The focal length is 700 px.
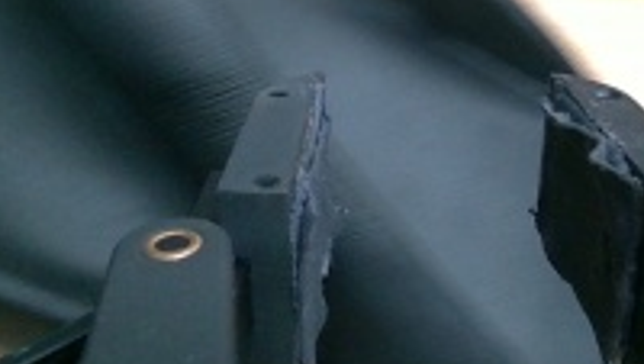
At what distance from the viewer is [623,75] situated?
0.728 ft

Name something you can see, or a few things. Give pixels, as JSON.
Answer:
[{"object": "black slipper", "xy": [8, 88]}]

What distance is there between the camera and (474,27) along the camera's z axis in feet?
0.681

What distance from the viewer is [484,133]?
0.196m

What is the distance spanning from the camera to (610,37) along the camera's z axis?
22.7cm
